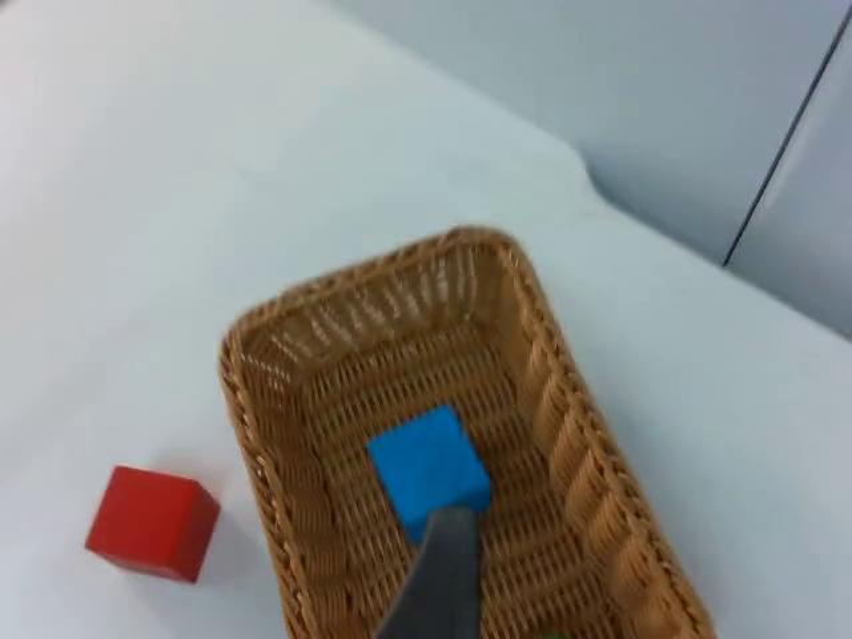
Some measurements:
### When pixel columns are numbered from the right, which object has the smaller column index, the red cube at (155, 519) or the blue block at (430, 469)?
the blue block

### If I exchange the positions of the blue block at (430, 469) and the red cube at (155, 519), which way does the red cube at (155, 519) travel in this photo, left or right?
right

